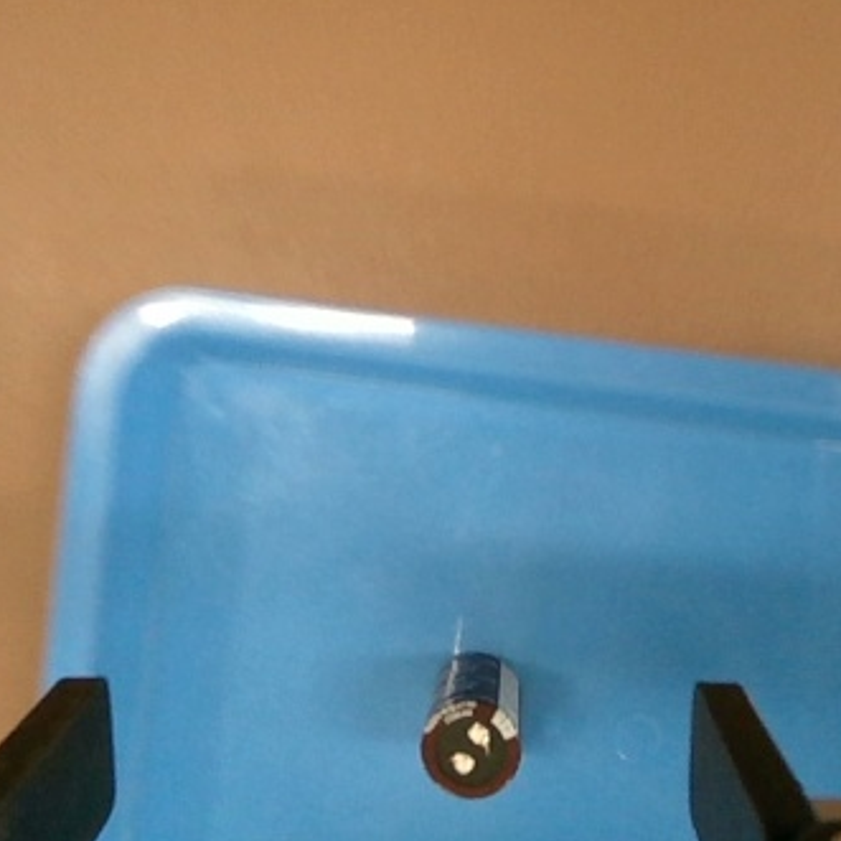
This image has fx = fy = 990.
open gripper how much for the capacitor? around 2.8 cm
